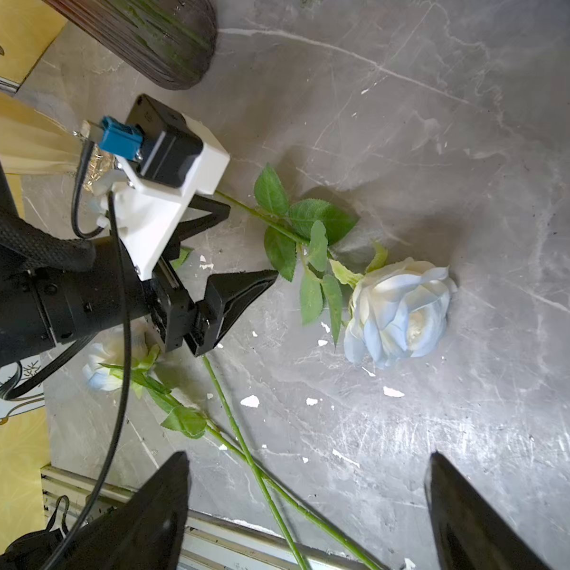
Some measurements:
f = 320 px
With a tolerance of 0.025 meters, is the gripper pointed at the pale blue-white rose at pixel <401, 298>? -> no
Compute the lateral displacement of the green stem at pixel <246, 450> from the center of the fingertips. -> For the green stem at pixel <246, 450>: 0.061 meters to the left.
How far is it, along the gripper's heading, from the fingertips to the green stem at pixel <246, 450>? -> Around 0.168 meters to go.
